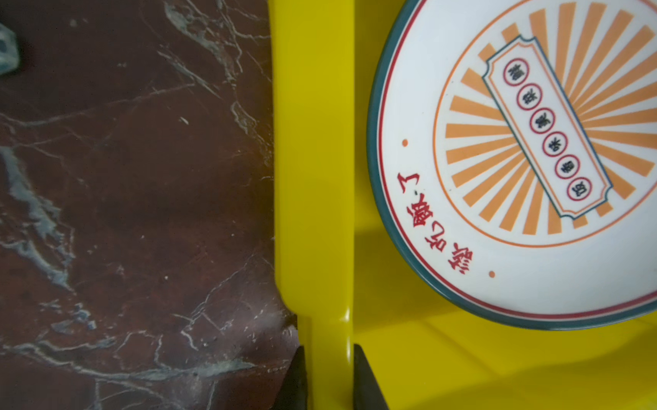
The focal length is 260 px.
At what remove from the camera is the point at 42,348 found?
0.128m

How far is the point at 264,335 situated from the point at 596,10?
239mm

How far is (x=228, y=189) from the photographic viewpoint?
0.492 ft

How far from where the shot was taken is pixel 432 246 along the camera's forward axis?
14.6cm

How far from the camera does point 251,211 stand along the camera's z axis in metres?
0.155

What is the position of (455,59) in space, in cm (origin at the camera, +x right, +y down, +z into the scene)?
(6.4, -6.8, 13.1)

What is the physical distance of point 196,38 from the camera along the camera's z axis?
0.140m

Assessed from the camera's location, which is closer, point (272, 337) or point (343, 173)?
point (343, 173)

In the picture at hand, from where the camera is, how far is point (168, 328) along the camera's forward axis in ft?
0.476

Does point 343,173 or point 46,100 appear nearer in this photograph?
point 343,173

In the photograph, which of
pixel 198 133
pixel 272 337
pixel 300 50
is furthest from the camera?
pixel 272 337

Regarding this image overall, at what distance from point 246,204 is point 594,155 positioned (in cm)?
19.5

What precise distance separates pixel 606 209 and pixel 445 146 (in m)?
0.096

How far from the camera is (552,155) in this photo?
142 millimetres

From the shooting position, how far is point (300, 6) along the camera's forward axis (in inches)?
2.46

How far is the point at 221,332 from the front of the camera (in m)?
0.154

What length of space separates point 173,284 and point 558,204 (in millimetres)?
221

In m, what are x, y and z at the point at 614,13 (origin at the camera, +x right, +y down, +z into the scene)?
(0.136, -0.086, 0.124)

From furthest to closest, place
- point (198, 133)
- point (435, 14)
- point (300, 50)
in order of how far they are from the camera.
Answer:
point (198, 133) > point (435, 14) > point (300, 50)

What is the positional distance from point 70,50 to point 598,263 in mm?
292

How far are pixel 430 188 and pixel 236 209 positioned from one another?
11.2 cm

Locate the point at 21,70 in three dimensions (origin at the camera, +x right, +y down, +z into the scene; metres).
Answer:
(-0.141, -0.057, 0.119)

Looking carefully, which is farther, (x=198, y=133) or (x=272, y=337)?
(x=272, y=337)
